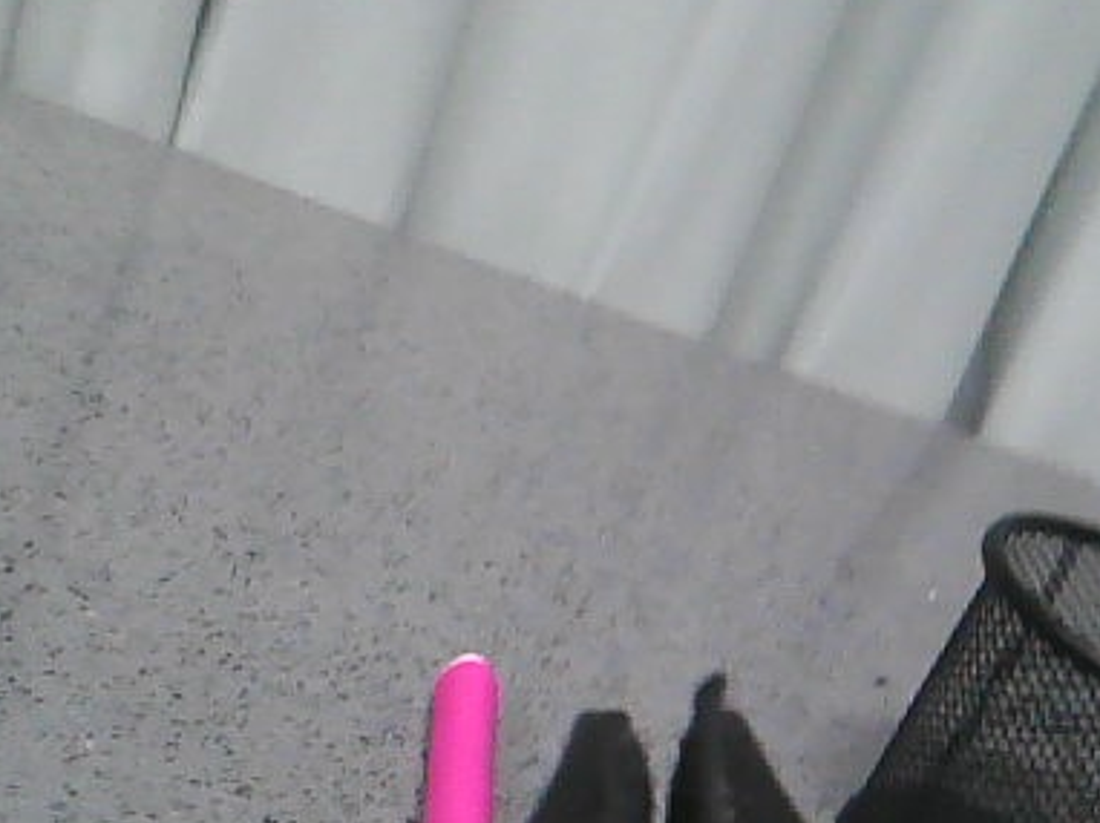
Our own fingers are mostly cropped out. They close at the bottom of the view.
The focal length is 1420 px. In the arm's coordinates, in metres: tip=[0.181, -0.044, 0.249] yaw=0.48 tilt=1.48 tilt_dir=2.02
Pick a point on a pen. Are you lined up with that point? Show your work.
Pen: pixel (456, 807)
Spot straight below the gripper: below the image
Error right in the image ≈ 0.013 m
Error up in the image ≈ 0.150 m
Image right, in the arm's axes = (cos(yaw), sin(yaw)) = (cos(0.48), sin(0.48)) = (0.887, 0.462)
Image up, in the arm's axes = (-sin(yaw), cos(yaw)) = (-0.462, 0.887)
Move = error right · image right + error up · image up = 0.013 · (0.887, 0.462) + 0.150 · (-0.462, 0.887) = (-0.058, 0.139) m
New position = tip + move = (0.181, -0.044) + (-0.058, 0.139) = (0.123, 0.095) m
Length of the move = √((-0.058)² + 0.139²) = 0.151 m
Lined up (within 0.02 m)? 0.151 ≥ 0.02, so no
